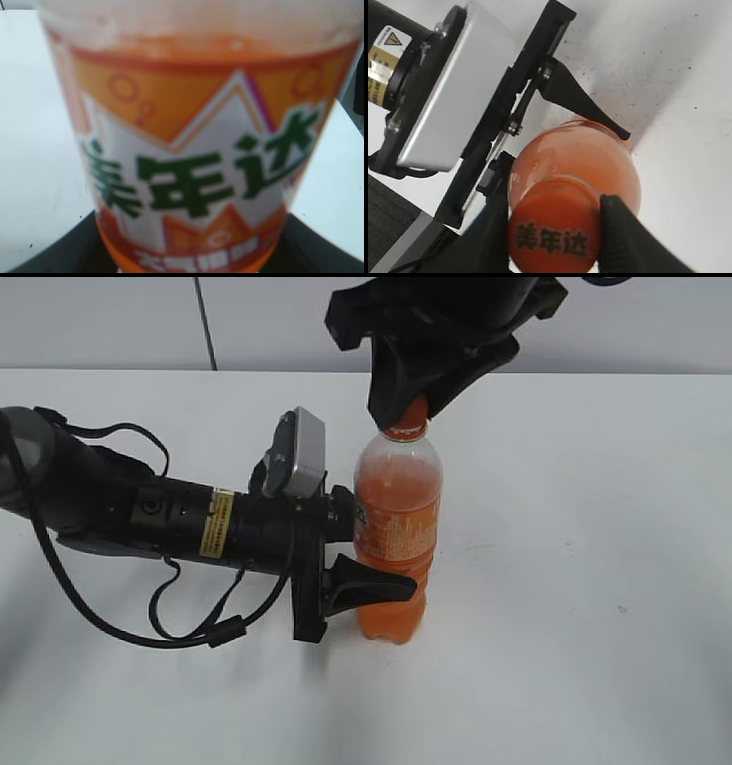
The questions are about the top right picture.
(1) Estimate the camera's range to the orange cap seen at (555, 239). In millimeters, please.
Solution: 109 mm
